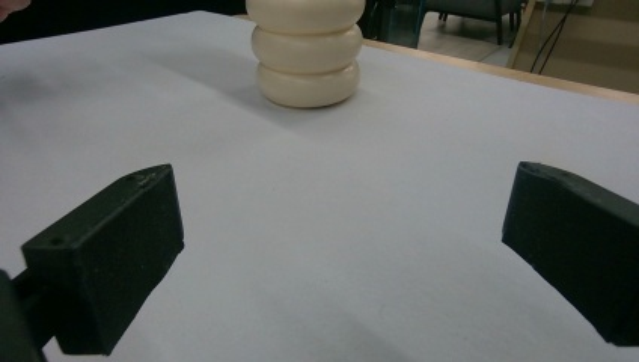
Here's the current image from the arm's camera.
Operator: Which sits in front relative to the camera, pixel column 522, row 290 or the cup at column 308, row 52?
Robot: That would be pixel column 522, row 290.
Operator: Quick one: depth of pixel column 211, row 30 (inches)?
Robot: It's 21.9 inches away.
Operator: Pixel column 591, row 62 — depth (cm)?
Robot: Looks like 117.5 centimeters.
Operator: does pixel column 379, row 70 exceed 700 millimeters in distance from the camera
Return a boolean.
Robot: False
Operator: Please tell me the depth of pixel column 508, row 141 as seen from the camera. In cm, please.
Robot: 26.2 centimeters.
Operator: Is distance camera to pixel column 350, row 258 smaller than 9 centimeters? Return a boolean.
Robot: False
